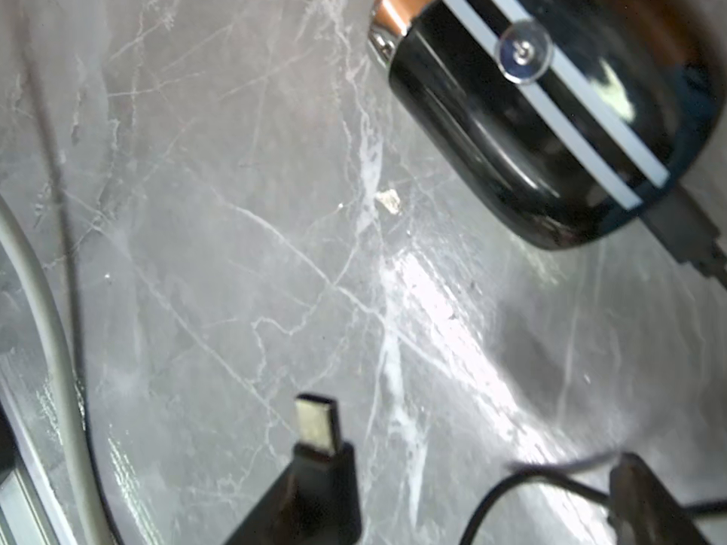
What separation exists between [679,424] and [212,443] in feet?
0.49

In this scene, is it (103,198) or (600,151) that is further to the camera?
(103,198)

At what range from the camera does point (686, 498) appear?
4.38 inches

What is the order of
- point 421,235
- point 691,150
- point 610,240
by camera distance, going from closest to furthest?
point 691,150 < point 610,240 < point 421,235

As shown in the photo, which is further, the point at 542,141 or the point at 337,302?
the point at 337,302

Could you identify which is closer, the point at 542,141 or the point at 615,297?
the point at 542,141

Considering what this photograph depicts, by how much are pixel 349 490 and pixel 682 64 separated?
9.4 cm

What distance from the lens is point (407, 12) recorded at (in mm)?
96

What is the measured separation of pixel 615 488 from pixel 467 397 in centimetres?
5.0

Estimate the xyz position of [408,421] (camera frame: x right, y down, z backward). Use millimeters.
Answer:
(14, 38, -151)

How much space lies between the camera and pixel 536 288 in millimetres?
123

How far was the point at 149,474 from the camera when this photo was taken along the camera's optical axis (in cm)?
21.9

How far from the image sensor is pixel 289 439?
0.18 m

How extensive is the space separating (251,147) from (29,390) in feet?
0.51

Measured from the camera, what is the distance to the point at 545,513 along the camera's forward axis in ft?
0.43

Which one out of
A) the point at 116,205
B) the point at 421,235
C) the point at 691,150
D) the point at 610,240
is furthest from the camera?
the point at 116,205

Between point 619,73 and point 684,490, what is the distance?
9.0cm

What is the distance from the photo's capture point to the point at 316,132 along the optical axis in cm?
15.4

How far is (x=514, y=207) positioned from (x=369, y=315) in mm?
67

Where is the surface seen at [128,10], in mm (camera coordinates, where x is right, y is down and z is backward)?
(-83, -89, -193)

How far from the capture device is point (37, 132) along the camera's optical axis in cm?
23.2

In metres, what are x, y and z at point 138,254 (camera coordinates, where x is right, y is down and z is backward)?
(-0.079, -0.008, -0.207)

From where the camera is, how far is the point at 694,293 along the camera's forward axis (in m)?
0.10
